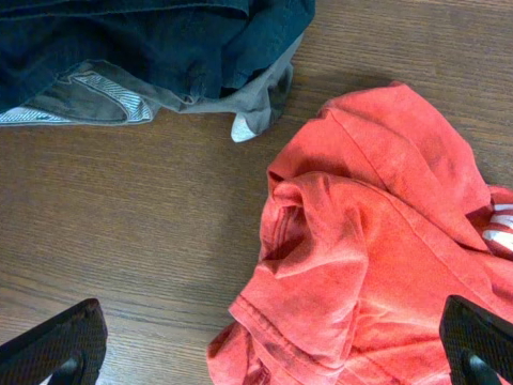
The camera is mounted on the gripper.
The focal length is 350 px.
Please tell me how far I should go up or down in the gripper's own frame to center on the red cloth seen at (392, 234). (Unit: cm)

down: 4.8 cm

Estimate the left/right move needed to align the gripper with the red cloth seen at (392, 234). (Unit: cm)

right: 7.5 cm

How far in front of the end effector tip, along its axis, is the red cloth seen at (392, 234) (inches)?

4.5 in

